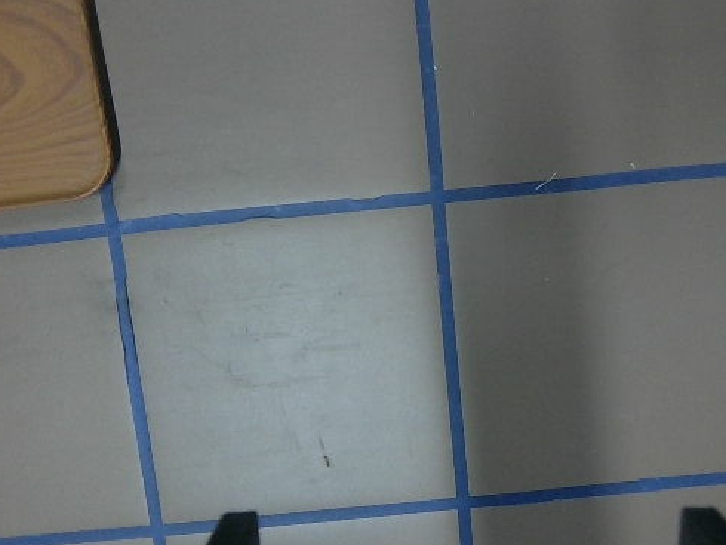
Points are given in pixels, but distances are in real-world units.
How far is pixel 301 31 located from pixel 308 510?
14.22 inches

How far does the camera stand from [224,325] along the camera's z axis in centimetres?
52.6

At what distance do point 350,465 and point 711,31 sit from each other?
16.46 inches

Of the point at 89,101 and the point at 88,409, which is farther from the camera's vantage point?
the point at 88,409

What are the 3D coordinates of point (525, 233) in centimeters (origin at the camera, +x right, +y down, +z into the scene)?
(12.0, -2.9, 50.1)

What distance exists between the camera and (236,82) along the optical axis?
501 millimetres

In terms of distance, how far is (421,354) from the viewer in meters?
0.519

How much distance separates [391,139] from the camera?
0.499m

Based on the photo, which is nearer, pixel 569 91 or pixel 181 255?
pixel 569 91

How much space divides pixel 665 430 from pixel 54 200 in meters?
0.490

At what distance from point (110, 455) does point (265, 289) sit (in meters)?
0.179

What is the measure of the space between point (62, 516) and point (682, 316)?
50.4cm

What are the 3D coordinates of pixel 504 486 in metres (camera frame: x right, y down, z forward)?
(0.110, 0.167, 0.528)

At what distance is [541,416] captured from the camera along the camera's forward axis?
51.9cm

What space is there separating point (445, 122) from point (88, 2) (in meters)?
0.267

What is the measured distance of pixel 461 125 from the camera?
494 mm

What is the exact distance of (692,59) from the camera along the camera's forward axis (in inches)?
18.77

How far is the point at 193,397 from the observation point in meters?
0.535

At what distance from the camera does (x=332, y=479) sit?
0.536m

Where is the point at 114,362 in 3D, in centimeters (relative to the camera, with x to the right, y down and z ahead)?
(-18.7, 6.8, 53.5)
